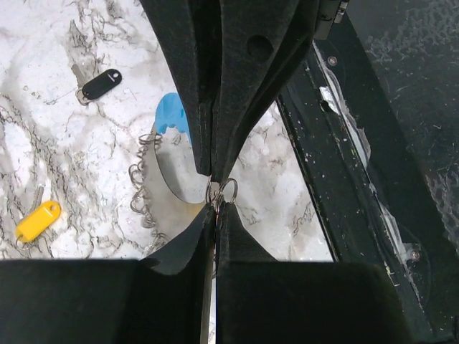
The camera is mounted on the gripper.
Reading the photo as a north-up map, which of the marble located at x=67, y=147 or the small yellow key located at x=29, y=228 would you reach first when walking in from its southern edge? the small yellow key
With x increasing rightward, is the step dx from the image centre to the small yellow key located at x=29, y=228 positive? no
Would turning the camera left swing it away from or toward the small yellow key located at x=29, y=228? toward
